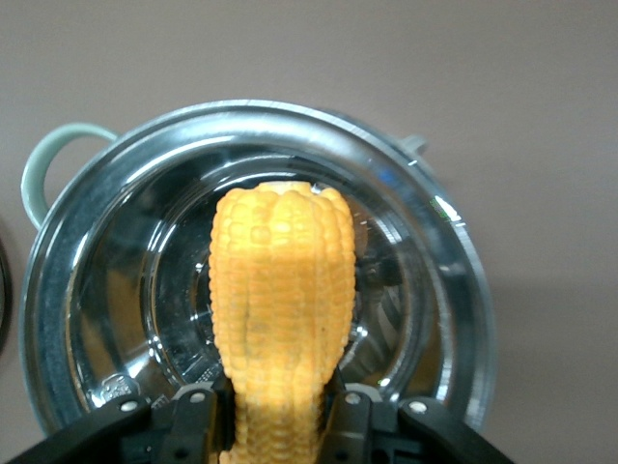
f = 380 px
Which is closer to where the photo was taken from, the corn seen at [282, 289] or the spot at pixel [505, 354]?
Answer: corn seen at [282, 289]
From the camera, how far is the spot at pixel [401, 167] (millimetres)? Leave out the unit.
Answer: 170
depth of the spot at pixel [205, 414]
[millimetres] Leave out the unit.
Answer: 108
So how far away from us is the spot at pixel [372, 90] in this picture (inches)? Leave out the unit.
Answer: 11.9
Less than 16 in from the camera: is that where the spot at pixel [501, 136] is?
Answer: yes
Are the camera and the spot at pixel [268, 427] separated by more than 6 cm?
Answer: yes
